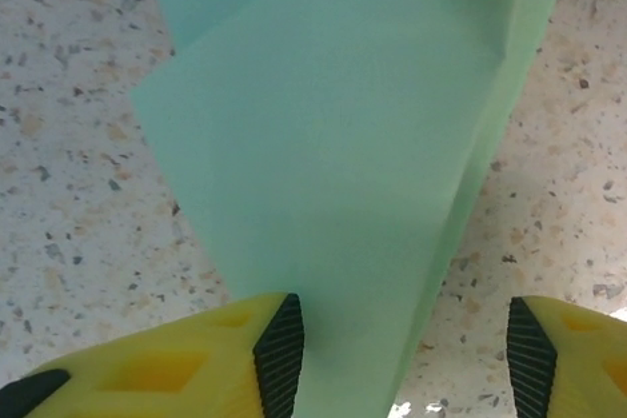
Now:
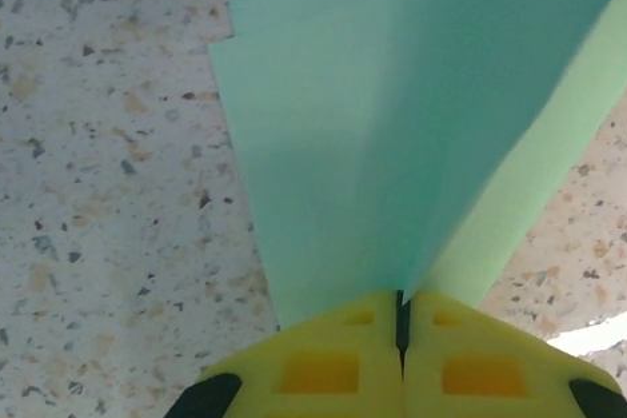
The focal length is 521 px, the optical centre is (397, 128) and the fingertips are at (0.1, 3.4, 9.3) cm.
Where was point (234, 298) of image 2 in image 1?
[205, 289]
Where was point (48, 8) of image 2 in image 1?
[46, 60]
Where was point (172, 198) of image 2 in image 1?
[150, 208]
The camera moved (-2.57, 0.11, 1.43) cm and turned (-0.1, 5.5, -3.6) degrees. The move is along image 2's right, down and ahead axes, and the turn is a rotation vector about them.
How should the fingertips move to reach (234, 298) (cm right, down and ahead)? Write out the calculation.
Same point in image 1: (205, 289)
Lens distortion: small
With the camera's turn undone = (205, 289) rotated by (0.1, -5.5, 3.6) degrees = (136, 280)
Shift in x = 136 − 234 = -98 px
Pixels from centre = 136 − 397 = -261 px
Depth = (focal length × move right − pixels from centre × move ahead) ÷ shift = (521 × (-2.57) − (-261) × 1.43) ÷ (-98) = (-1338.97 − (-373.23)) ÷ (-98) = -965.74 ÷ (-98) = 9.9 cm
Right of the camera = (x − centre x) × depth ÷ focal length = (234 − 397) × 9.9 ÷ 521 = -3.1 cm
Down from the camera = (y − centre y) × depth ÷ focal length = (298 − 128) × 9.9 ÷ 521 = 3.2 cm
Offset = (right, down, depth) − fingertips = (-3.1, 3.2, 9.9) − (0.1, 3.4, 9.3) = (-3.2, -0.2, 0.6) cm
If I closed now, would that point be between the fingertips? maybe
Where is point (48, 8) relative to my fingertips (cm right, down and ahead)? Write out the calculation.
Same point in image 1: (46, 60)
Lens distortion: small
With the camera's turn undone = (46, 60) rotated by (0.1, -5.5, 3.6) degrees = (-27, 29)
Shift in x = -27 − 48 = -75 px
Pixels from centre = -27 − 397 = -424 px
Depth = (focal length × move right − pixels from centre × move ahead) ÷ shift = (521 × (-2.57) − (-424) × 1.43) ÷ (-75) = (-1338.97 − (-606.32)) ÷ (-75) = -732.65 ÷ (-75) = 9.8 cm
Right of the camera = (x − centre x) × depth ÷ focal length = (48 − 397) × 9.8 ÷ 521 = -6.6 cm
Down from the camera = (y − centre y) × depth ÷ focal length = (8 − 128) × 9.8 ÷ 521 = -2.3 cm
Offset = (right, down, depth) − fingertips = (-6.6, -2.3, 9.8) − (0.1, 3.4, 9.3) = (-6.7, -5.7, 0.5) cm
If I closed now, would that point be between the fingertips? no
